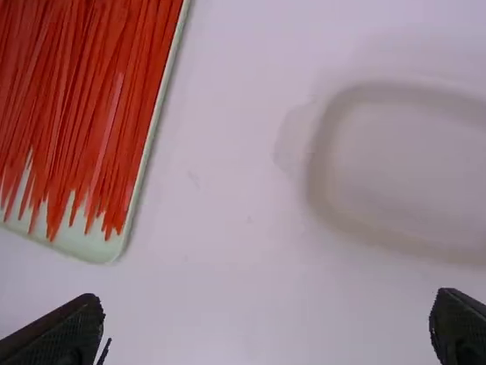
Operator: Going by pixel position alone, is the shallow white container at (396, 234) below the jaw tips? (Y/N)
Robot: N
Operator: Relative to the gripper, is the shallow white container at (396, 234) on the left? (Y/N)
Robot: N
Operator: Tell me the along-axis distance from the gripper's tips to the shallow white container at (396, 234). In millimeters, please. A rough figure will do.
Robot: 187 mm
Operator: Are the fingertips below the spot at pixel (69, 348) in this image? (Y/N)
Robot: N
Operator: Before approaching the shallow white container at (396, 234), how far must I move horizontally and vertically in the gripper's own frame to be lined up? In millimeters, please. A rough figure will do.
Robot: 115 mm right / 101 mm down
